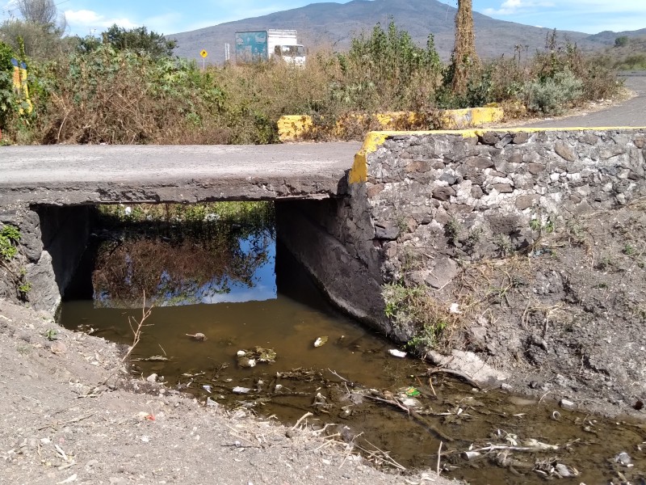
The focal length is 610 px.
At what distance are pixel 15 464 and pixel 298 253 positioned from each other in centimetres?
598

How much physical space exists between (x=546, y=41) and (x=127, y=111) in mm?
8718

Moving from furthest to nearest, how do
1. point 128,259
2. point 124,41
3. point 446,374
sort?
point 124,41, point 128,259, point 446,374

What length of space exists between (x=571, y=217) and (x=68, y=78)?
980cm

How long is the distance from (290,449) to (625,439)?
232 centimetres

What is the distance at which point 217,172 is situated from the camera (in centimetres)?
670

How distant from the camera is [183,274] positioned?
27.7 ft

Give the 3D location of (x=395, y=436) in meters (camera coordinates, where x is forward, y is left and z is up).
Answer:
(4.30, -0.51, -1.36)

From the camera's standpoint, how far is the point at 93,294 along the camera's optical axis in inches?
298

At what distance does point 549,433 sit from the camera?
4285 mm

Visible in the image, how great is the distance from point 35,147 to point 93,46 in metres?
5.51

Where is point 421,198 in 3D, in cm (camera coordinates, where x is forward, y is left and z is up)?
(590, -96, 43)

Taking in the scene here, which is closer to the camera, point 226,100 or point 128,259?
point 128,259

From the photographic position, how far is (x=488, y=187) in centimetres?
594

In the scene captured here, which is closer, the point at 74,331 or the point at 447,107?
the point at 74,331

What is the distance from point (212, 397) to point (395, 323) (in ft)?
6.00

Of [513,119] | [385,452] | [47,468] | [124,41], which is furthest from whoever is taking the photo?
[124,41]

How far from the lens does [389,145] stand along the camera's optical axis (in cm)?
579

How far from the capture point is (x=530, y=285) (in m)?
5.56

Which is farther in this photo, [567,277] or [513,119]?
[513,119]

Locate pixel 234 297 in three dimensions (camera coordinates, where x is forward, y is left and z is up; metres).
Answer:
(7.59, 1.10, -0.69)

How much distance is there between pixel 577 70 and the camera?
1238 cm

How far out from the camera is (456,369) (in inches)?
205
